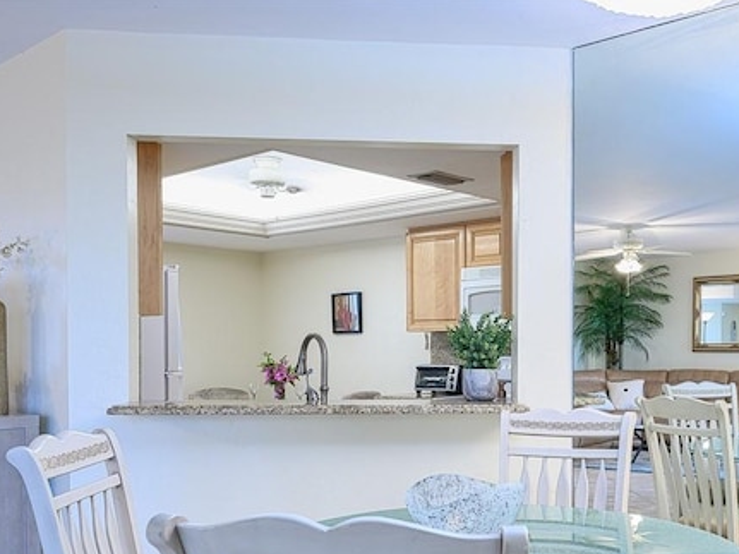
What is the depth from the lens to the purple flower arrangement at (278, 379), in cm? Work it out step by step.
Opposite edges: (261, 360), (285, 397)
Real size across the line of sight ≈ 19.7 cm
Apparent size = √((285 - 261)² + (397 - 360)²) = 44 px
Focal length ≈ 750 px
Distance from the camera = focal length × real size / apparent size = 750 × 19.7 / 44 = 335.8 cm
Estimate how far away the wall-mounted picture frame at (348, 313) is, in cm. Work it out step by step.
Opposite edges: (346, 292), (346, 334)
Real size across the line of sight ≈ 38.8 cm
Apparent size = 334 - 292 = 42 px
Distance from the camera = focal length × real size / apparent size = 750 × 38.8 / 42 = 692.9 cm
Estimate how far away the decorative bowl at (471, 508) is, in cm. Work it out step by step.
Opposite edges: (406, 496), (519, 513)
Real size across the line of sight ≈ 24.4 cm
Apparent size = √((519 - 406)² + (513 - 496)²) = 114 px
Distance from the camera = focal length × real size / apparent size = 750 × 24.4 / 114 = 160.5 cm
